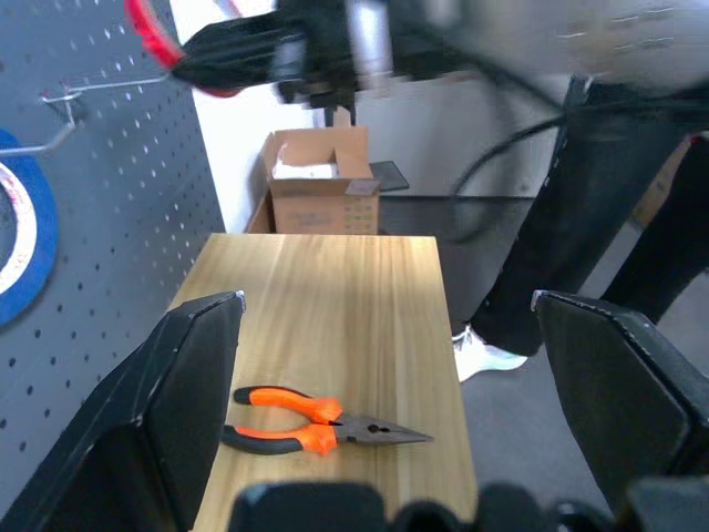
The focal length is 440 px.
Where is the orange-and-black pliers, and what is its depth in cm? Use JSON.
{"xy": [334, 427], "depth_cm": 32.6}
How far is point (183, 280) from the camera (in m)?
0.479
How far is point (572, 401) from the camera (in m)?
0.090
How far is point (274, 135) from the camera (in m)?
1.183
